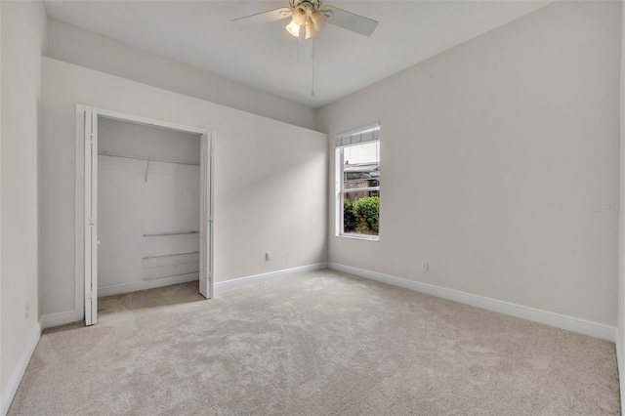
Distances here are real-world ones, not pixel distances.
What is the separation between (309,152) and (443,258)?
8.86 ft

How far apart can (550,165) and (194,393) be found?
352 cm

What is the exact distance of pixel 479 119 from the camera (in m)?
3.02

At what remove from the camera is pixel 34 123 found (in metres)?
2.23

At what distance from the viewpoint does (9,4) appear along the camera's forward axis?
1723mm

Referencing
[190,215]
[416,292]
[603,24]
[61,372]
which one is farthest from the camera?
[190,215]

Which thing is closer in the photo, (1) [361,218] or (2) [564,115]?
(2) [564,115]

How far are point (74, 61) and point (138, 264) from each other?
2.56 metres

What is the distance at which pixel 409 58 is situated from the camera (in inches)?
136

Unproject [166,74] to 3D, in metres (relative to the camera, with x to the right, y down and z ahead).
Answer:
(-1.96, -1.79, 3.55)

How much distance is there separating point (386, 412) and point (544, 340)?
1772mm

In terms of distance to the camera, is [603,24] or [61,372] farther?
[603,24]

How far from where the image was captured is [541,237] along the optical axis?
8.56 ft

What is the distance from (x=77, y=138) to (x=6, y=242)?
4.79 feet

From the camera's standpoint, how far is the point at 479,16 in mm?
2701

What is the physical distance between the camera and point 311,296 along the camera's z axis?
11.2 ft

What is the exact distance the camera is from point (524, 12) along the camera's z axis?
2.64 metres

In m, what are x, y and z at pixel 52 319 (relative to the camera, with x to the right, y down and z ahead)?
(-2.45, 1.05, 2.50)

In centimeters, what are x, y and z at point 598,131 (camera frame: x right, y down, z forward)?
(250, -67, 232)

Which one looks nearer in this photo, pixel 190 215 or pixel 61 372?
pixel 61 372

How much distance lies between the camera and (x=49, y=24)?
281 centimetres

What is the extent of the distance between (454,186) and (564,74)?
1.39 meters

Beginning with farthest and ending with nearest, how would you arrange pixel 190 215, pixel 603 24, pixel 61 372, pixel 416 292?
pixel 190 215, pixel 416 292, pixel 603 24, pixel 61 372
